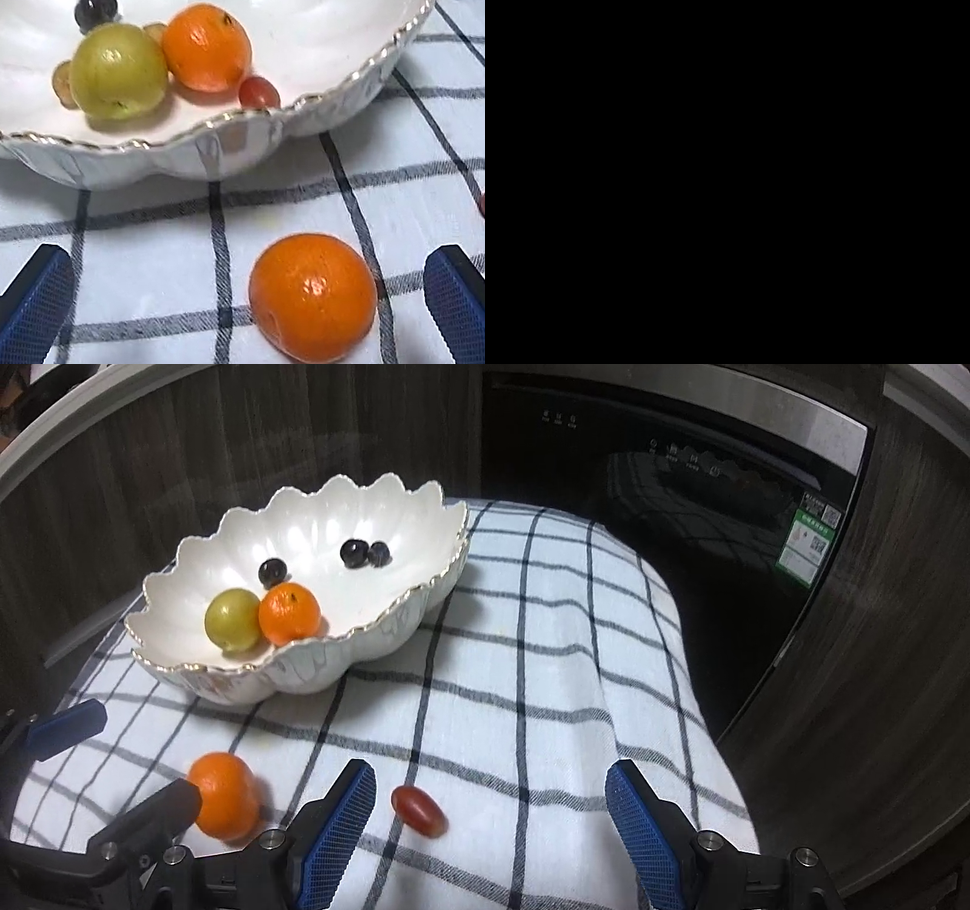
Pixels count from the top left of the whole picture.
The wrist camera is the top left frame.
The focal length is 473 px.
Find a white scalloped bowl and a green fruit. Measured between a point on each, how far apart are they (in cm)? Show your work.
White scalloped bowl: at (331, 26), depth ≈ 27.9 cm
Green fruit: at (116, 71), depth ≈ 20.5 cm
Gap in the image plane ≈ 11.4 cm
Depth gap = 27.9 − 20.5 = 7.4 cm
Distance = √(gap in the image plane² + depth gap²) = √(11.4² + 7.4²) = 13.6 cm
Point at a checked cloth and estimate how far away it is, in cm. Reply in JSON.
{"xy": [132, 335], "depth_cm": 16.2}
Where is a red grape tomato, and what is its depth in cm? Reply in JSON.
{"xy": [258, 93], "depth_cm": 22.5}
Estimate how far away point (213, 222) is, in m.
0.199
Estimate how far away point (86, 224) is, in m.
0.200
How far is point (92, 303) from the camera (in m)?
0.172
